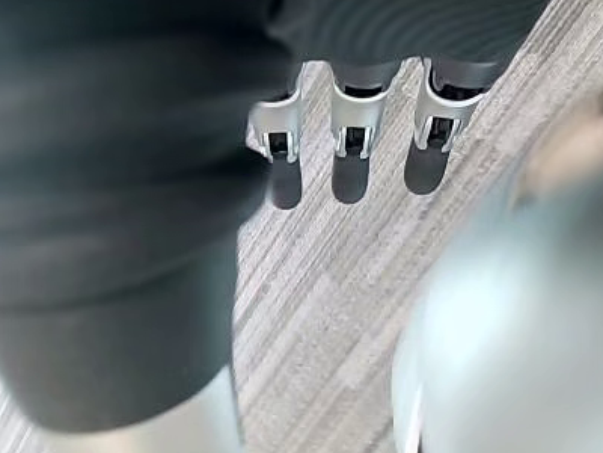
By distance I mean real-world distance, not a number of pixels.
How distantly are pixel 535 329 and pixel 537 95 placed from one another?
475 millimetres

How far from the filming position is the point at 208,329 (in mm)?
63

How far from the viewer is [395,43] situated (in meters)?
0.085

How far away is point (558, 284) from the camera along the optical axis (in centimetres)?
15.4

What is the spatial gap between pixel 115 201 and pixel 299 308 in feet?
2.145

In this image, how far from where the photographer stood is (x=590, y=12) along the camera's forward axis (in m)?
0.516

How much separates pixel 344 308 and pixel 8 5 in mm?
635

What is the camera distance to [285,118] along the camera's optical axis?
164mm

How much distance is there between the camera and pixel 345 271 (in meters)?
0.655

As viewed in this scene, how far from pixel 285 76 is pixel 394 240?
57.2 cm

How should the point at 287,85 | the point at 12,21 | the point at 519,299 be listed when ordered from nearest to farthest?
the point at 12,21 < the point at 287,85 < the point at 519,299

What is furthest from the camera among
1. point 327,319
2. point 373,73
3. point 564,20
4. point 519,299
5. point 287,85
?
point 327,319

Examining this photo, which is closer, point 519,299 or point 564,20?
point 519,299

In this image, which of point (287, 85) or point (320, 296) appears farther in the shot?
point (320, 296)

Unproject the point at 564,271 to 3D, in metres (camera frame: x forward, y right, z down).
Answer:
(0.156, 0.092, 0.016)

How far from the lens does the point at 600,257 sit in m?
0.150

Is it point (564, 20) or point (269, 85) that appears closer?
point (269, 85)

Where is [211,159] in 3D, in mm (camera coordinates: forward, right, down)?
(56, -11, -8)

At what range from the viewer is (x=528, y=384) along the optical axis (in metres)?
0.148

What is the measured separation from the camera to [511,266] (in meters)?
0.174

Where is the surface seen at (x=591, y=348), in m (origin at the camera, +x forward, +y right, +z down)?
(0.139, 0.092, 0.039)

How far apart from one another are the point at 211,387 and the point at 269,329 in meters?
0.668

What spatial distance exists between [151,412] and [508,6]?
8.7 cm
